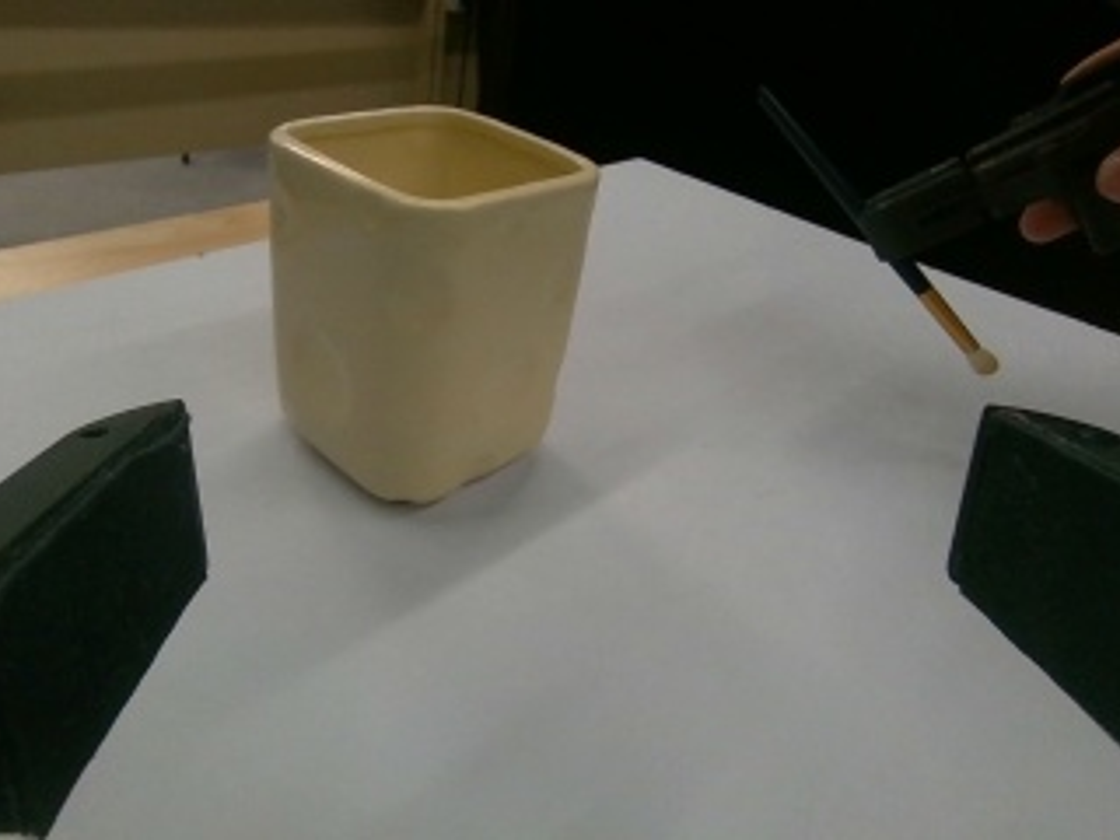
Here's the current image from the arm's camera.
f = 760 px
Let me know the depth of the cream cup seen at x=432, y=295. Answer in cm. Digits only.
21.1
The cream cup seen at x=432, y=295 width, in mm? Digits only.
100
